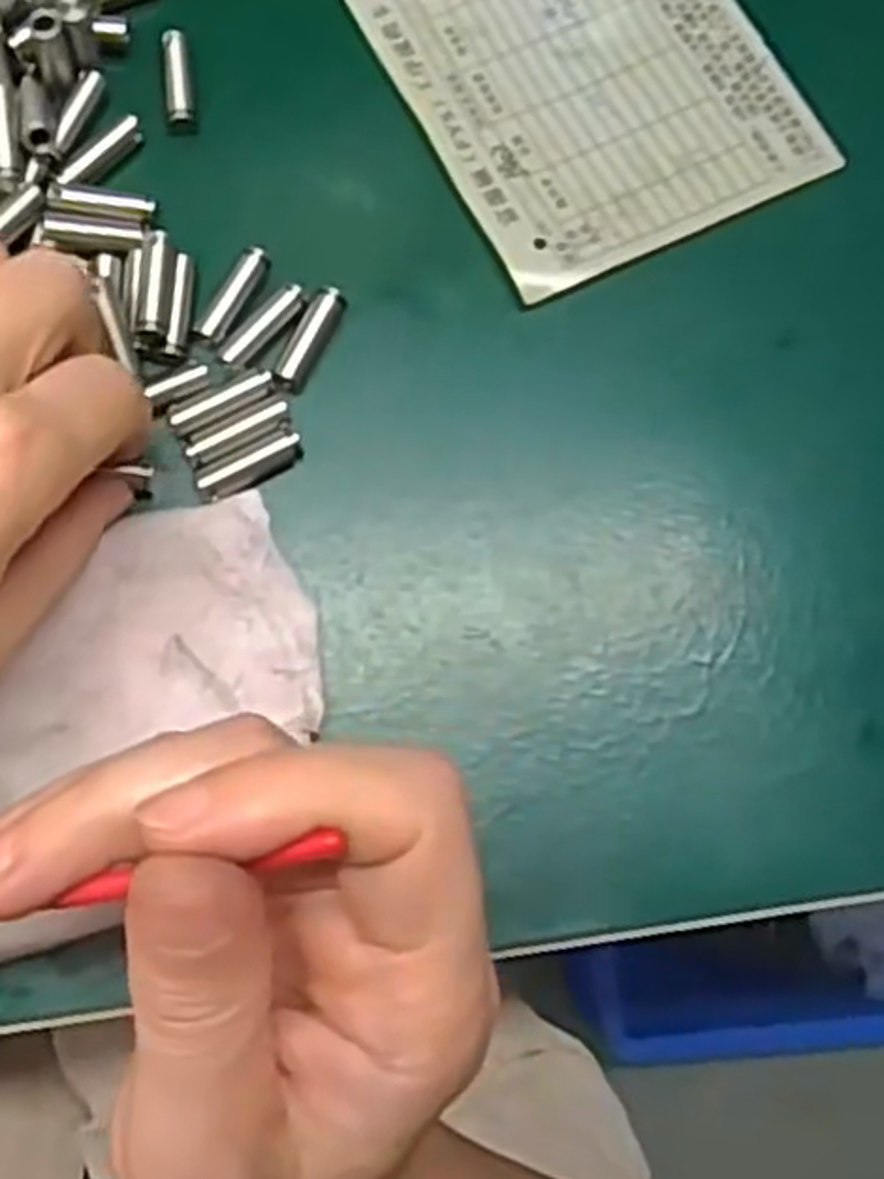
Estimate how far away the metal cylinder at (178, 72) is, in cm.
29.5
